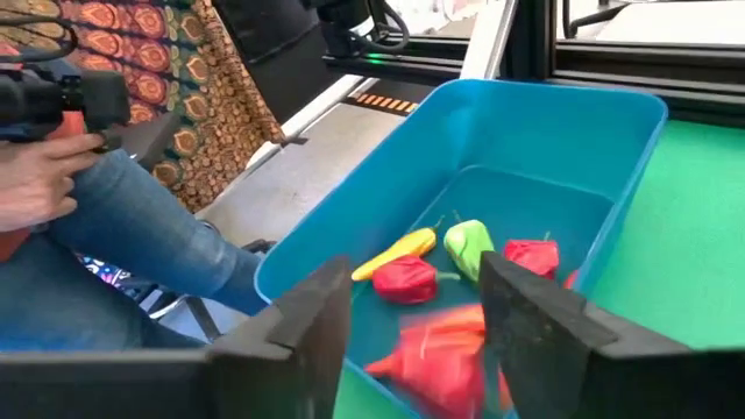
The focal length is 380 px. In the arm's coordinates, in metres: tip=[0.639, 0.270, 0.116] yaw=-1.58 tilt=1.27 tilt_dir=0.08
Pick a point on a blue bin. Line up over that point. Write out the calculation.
Blue bin: pixel (547, 140)
Going straight down, the gripper lands at: (443, 386)
Error right in the picture ≈ 0.086 m
Error up in the picture ≈ 0.133 m
Picture right, in the arm's axes = (cos(yaw), sin(yaw)) = (cos(-1.58), sin(-1.58)) = (-0.009, -1.000)
Picture up, in the arm's axes = (-sin(yaw), cos(yaw)) = (1.000, -0.009)
Move = error right × picture right + error up × picture up = 0.086 × (-0.009, -1.000) + 0.133 × (1.000, -0.009) = (0.132, -0.087) m
New position = tip + move = (0.639, 0.270) + (0.132, -0.087) = (0.771, 0.183) m
Distance to move = √(0.132² + (-0.087)²) = 0.158 m
Lined up before moving (within 0.02 m)? 0.158 ≥ 0.02, so no
